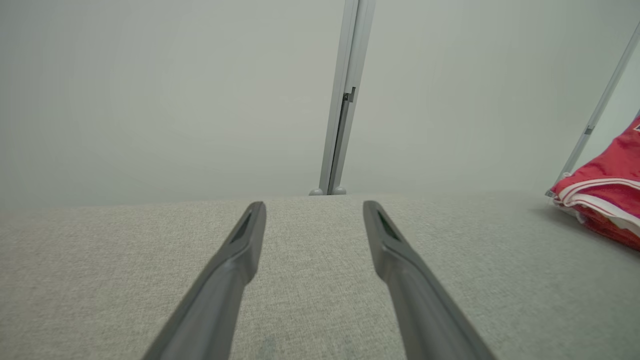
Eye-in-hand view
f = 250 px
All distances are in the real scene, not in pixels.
Find the distance between the point at [463, 326] and the point at [65, 323].
0.231 m.

How far is the point at [201, 26] from where the picture was taken?
0.415 m.

what is distance of the point at [71, 155] to the camera
0.423 m.

The point at [456, 203] is it farther from camera than the point at [397, 267]?
Yes.

How far away does the point at [506, 307] sit from the point where this was shot?
0.198 m.

I'm trying to tell which is farther from the camera, the point at [463, 326] or the point at [65, 323].
The point at [65, 323].

